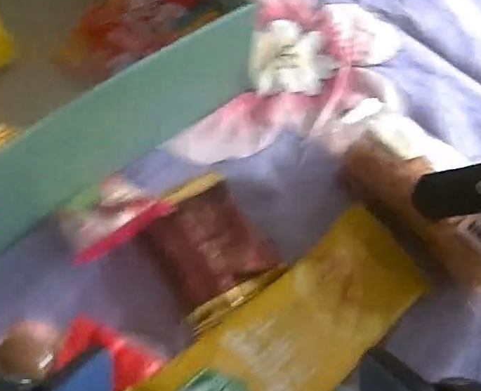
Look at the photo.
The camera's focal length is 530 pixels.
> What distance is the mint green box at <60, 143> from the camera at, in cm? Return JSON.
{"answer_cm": 20.5}
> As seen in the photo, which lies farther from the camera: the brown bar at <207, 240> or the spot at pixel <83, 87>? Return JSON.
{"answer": "spot at pixel <83, 87>"}
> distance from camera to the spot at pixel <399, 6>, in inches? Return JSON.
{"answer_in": 13.1}
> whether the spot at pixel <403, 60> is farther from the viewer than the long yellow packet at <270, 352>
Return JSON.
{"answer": true}
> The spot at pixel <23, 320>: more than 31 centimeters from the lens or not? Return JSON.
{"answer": false}
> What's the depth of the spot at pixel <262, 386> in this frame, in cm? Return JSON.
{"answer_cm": 17.6}
